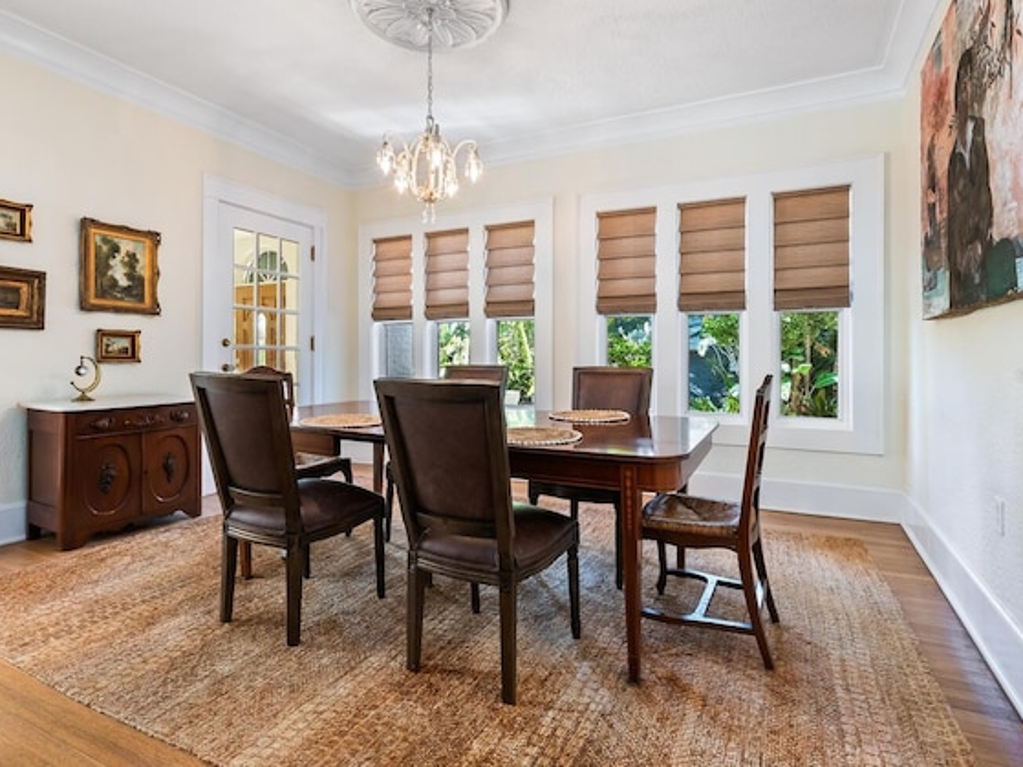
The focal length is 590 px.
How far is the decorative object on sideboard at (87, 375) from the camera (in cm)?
343.0
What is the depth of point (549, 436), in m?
2.104
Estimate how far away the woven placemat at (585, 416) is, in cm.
271.0
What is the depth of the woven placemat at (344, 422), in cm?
253.9
